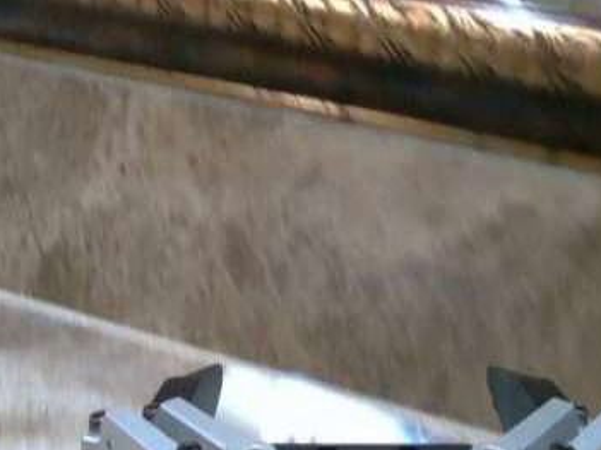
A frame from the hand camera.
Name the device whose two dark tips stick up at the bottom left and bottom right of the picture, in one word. gripper
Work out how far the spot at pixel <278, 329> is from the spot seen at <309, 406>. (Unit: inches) 1.5 inches
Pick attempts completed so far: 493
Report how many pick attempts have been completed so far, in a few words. 493 pick attempts
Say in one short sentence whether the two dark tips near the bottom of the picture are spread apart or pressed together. The two dark tips are spread apart.
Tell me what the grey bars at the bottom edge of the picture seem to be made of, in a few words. grey metal
